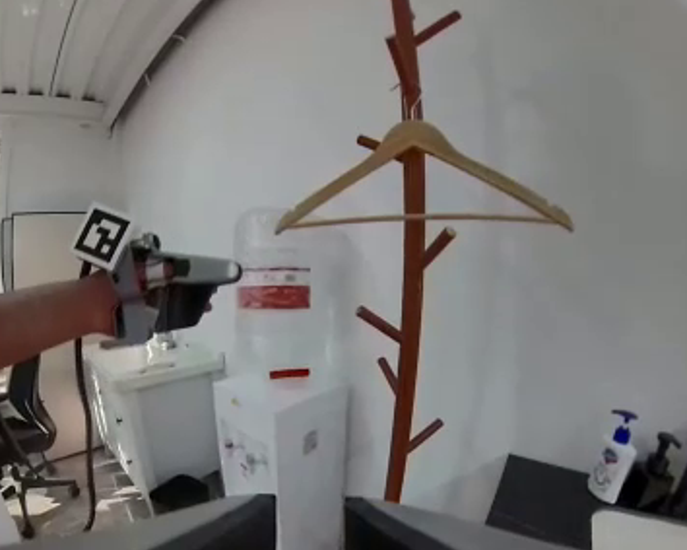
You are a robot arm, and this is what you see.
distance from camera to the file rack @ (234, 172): Not in frame.
